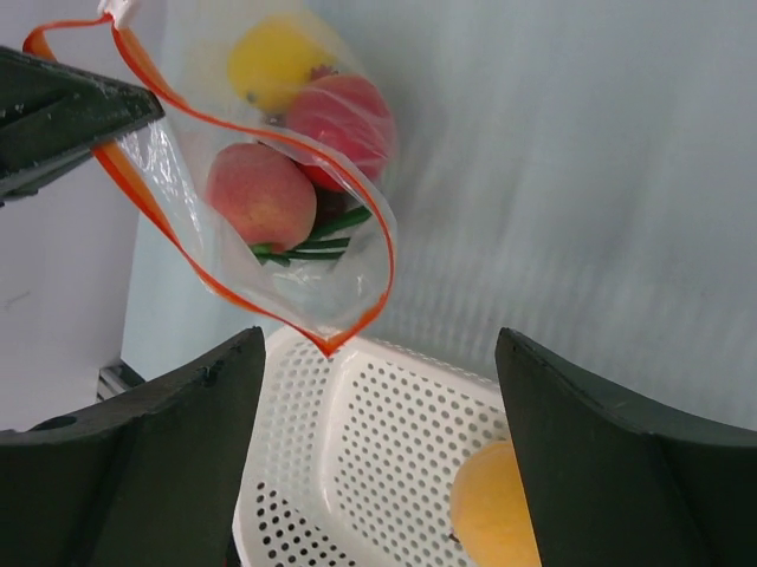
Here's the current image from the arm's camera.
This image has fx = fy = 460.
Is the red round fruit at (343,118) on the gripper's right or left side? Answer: Left, judging by the image.
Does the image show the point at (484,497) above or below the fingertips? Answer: In the image, the point at (484,497) is below the fingertips.
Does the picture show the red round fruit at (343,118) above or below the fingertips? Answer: In the picture, the red round fruit at (343,118) is above the fingertips.
